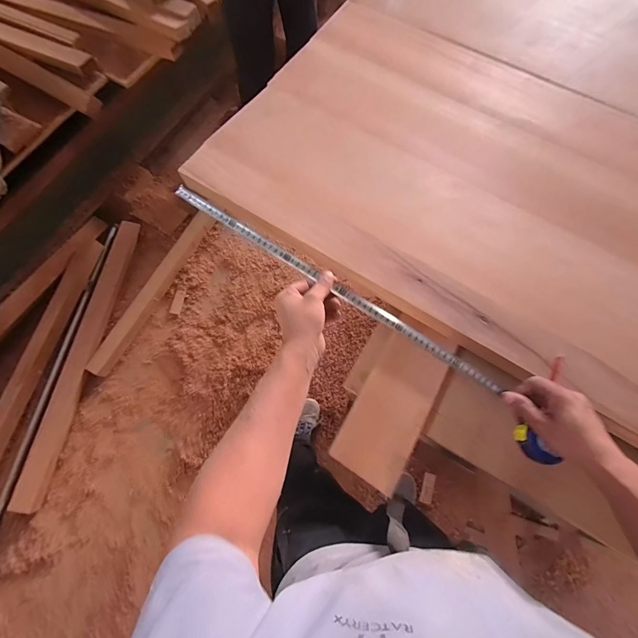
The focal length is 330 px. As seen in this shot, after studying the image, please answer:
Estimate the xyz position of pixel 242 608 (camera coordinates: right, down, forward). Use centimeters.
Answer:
(-5.3, 20.3, 23.4)

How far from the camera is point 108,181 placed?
1.604 metres

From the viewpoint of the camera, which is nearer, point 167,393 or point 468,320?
point 468,320

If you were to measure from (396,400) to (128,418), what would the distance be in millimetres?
1265

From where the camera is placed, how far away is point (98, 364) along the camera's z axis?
149.5 cm

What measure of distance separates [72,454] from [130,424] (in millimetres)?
234

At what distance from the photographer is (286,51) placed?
4.872 ft

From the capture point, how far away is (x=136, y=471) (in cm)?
136.8

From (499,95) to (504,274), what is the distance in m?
0.507

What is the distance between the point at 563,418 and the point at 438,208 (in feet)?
1.586

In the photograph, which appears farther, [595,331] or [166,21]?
[166,21]

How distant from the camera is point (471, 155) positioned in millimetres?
743

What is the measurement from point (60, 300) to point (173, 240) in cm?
58.2

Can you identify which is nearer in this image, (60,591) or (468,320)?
(468,320)

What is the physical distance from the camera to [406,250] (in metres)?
0.686

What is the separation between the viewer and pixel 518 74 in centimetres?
81.6

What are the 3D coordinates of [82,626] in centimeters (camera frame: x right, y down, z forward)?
(-82.3, 107.1, 117.7)

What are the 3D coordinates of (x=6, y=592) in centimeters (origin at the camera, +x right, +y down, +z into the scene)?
(-109.0, 95.2, 118.4)

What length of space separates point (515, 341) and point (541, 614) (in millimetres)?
418

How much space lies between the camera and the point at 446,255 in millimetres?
678

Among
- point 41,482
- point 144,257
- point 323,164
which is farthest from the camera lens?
point 144,257

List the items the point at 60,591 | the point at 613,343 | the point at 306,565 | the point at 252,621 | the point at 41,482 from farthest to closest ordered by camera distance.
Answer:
the point at 41,482 → the point at 60,591 → the point at 613,343 → the point at 306,565 → the point at 252,621

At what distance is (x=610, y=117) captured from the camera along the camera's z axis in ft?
2.527
